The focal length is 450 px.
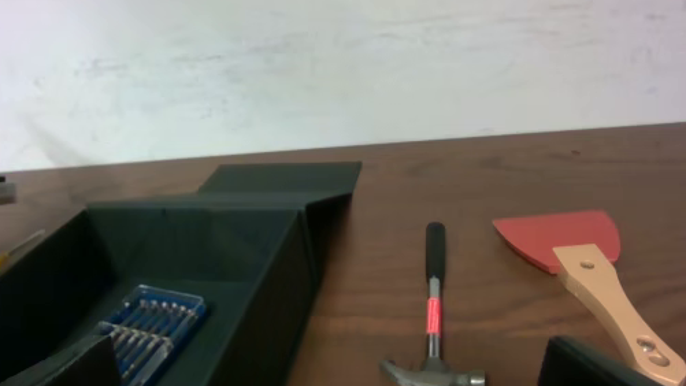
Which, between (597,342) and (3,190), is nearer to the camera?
(597,342)

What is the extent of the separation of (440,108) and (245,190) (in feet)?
0.89

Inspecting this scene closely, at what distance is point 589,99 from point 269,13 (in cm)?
40.8

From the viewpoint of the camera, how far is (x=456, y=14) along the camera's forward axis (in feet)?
1.73

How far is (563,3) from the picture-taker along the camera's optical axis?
1.678ft

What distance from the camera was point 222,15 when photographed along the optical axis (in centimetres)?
55.1

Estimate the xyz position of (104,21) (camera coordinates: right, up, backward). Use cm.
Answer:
(-30.9, 22.2, -56.8)

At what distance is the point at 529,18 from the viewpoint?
0.52 metres

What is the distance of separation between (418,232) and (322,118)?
25.1cm

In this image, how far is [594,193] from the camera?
0.45 meters

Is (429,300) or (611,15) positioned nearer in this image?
(429,300)

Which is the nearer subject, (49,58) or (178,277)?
(178,277)

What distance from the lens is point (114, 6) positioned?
55.7 cm

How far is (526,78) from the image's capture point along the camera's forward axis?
0.56m

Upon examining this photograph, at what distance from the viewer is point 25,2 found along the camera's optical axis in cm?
56.4

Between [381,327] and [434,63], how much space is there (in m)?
0.36

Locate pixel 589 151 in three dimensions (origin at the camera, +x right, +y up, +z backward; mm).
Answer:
(287, 48, -529)

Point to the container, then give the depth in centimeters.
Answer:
(251, 336), 23.9 centimeters
